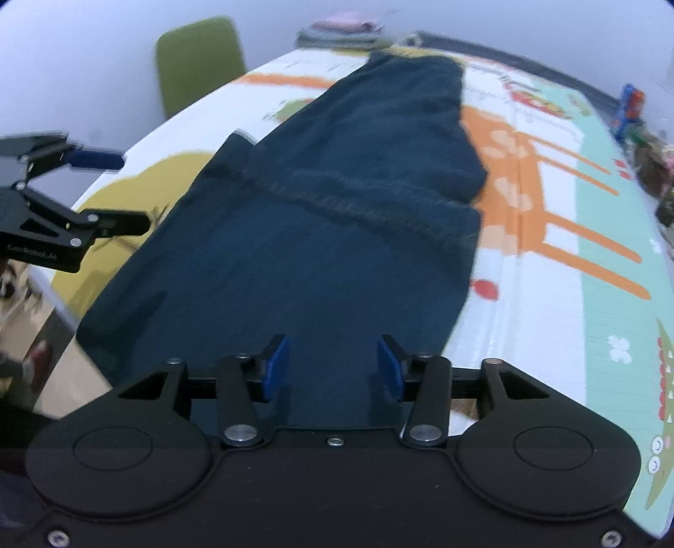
Which is at a greater distance from the camera, pixel (x=362, y=266) or pixel (x=296, y=63)? -> pixel (x=296, y=63)
How distant is pixel (x=283, y=501) from pixel (x=362, y=266), in cm? -> roughly 21.7 centimetres
Distance from pixel (x=88, y=121) to pixel (x=239, y=249), in cm? -> roughly 131.3 centimetres
depth from camera for pixel (x=88, y=121)
[cm] -> roughly 94.5 centimetres
Depth-wise, how much farther is pixel (x=507, y=224) than pixel (x=283, y=501), in cm? -> roughly 27.1 centimetres
Estimate how far from the lens pixel (x=469, y=316) is. [cm] -> roughly 24.7 centimetres
